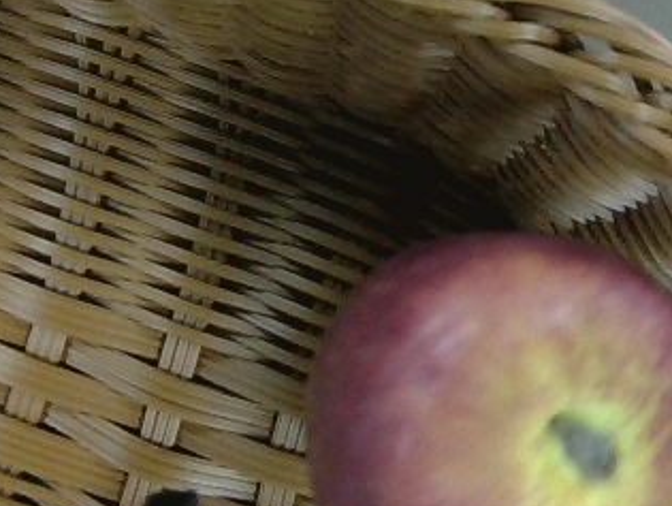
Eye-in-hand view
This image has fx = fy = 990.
Question: Quick sanity check: the spot at <261, 302> more than 100 mm out from the camera? Answer yes or no.
Answer: Yes.

Question: am i right that the spot at <594, 413> is further from camera than the spot at <325, 229>
Answer yes or no.
Answer: No.

Question: i need the depth for the spot at <574, 229>
In millimeters, please.
Answer: 210

Question: The spot at <434, 105>: more than 370 mm from the lens or not? Answer yes or no.
Answer: No.

Question: Looking at this photo, what's the depth of the spot at <156, 43>? In millimeters, please.
Answer: 224

Question: Give me the depth of the spot at <555, 197>. In millimeters, please.
Answer: 202

